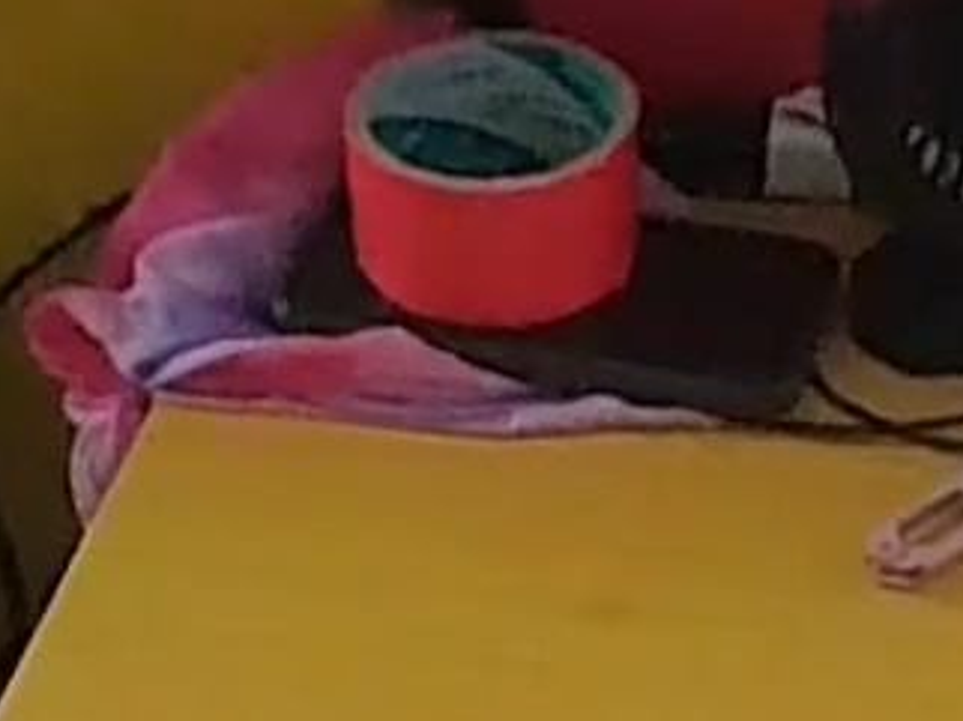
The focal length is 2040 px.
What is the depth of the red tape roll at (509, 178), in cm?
60.8
